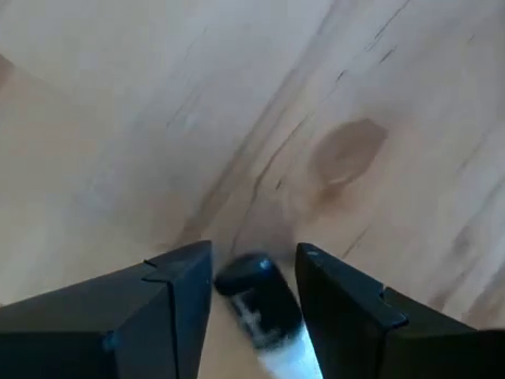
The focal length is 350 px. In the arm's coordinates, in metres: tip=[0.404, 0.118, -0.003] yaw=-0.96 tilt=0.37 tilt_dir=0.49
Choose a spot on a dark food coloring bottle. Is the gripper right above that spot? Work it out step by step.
Dark food coloring bottle: at (253, 301)
Where the gripper would land: (259, 255)
Offset right in the picture ≈ -0.003 m
Offset up in the picture ≈ -0.014 m
Picture right, in the arm's axes = (cos(yaw), sin(yaw)) = (cos(-0.96), sin(-0.96)) = (0.574, -0.819)
Picture up, in the arm's axes = (-sin(yaw), cos(yaw)) = (0.819, 0.574)
Move = offset right × picture right + offset up × picture up = -0.003 × (0.574, -0.819) + (-0.014) × (0.819, 0.574) = (-0.013, -0.006) m
Target = tip + move = (0.404, 0.118) + (-0.013, -0.006) = (0.391, 0.112) m
Distance to move = √((-0.013)² + (-0.006)²) = 0.014 m
Lined up (within 0.02 m)? 0.014 < 0.02, so yes
